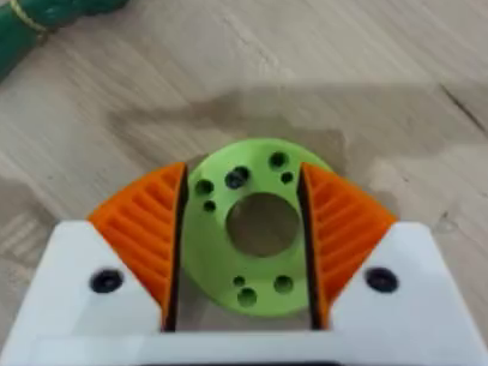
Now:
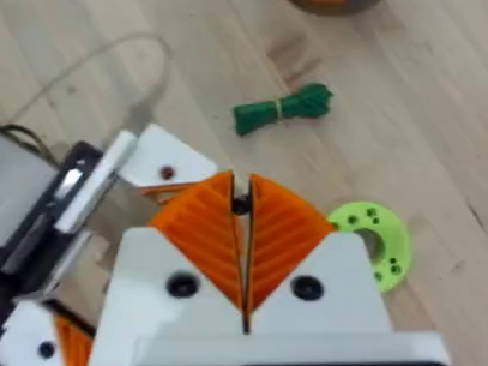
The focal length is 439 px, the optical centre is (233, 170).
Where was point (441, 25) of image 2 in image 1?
out of view
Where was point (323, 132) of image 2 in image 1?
[137, 32]
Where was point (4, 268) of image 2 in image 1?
out of view
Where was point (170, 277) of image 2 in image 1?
on the gripper
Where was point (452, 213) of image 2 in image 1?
[417, 116]
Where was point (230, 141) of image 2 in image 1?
out of view
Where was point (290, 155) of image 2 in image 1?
[92, 95]
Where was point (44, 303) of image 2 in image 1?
out of view
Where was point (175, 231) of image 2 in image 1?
on the gripper
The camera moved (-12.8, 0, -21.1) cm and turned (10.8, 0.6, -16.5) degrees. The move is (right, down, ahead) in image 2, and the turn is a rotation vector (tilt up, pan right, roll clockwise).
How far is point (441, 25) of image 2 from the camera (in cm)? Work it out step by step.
Match in image 1: out of view, so can't triangulate
Depth ≈ 45.3 cm
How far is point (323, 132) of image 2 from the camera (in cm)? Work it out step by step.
Match in image 1: (137, 32)
Lens distortion: small
Without the rotation = (137, 32) rotated by (-10.8, -0.6, 16.5) degrees = (166, 97)
Shift in x = 166 - 323 = -157 px
Pixels from centre = 166 - 233 = -67 px
Depth = (focal length × move right - pixels from centre × move ahead) / shift = (439 × (-12.8) - (-67) × (-21.1)) / (-157) = (-5619.2 - 1413.7) / (-157) = -7032.9 / (-157) = 44.8 cm
